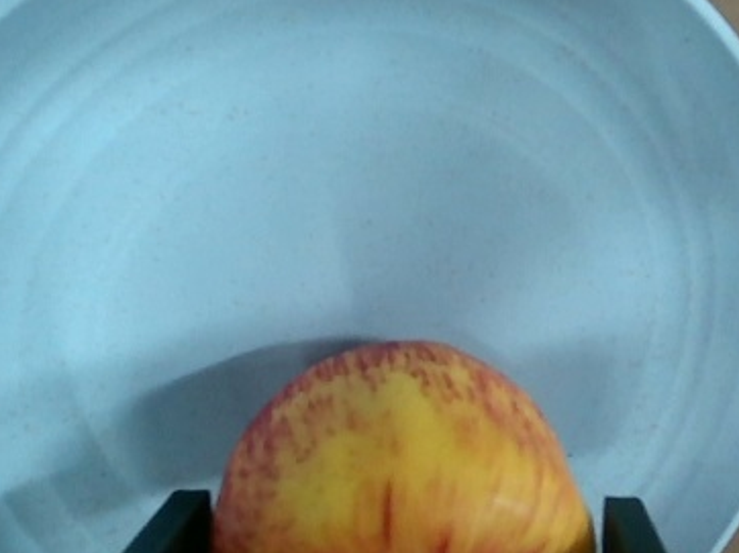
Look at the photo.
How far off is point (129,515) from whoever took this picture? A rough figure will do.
about 7 inches

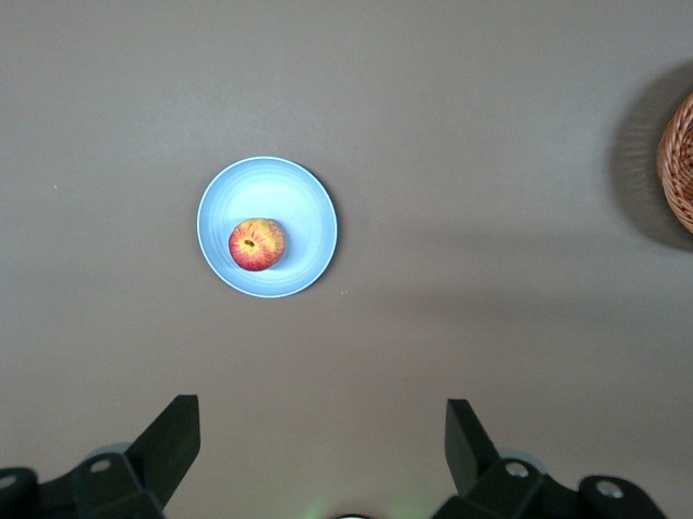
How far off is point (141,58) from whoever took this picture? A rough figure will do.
about 23 inches

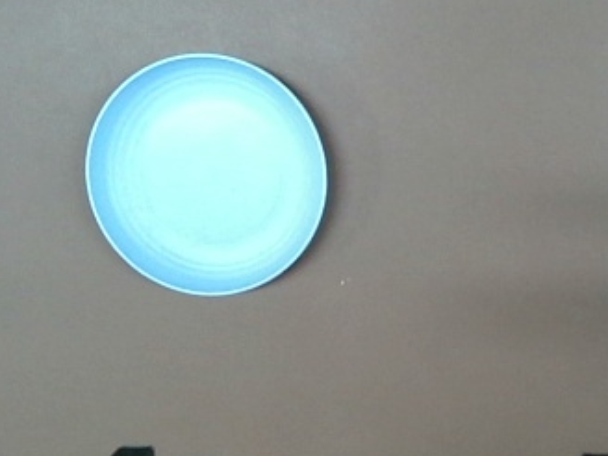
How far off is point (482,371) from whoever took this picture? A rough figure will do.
about 25 inches

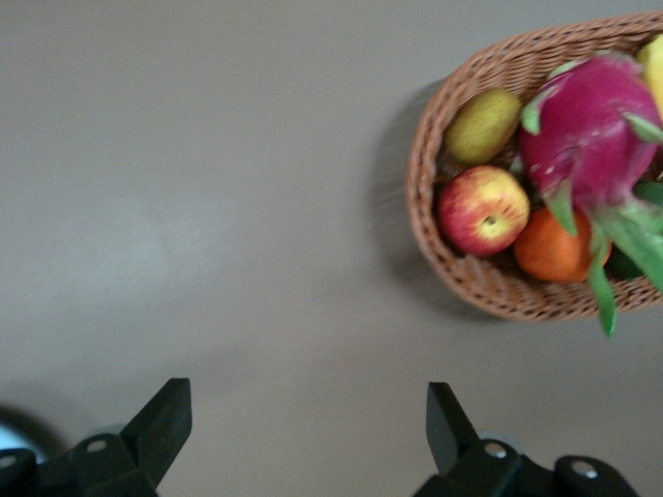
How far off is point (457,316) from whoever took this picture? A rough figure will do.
about 16 inches

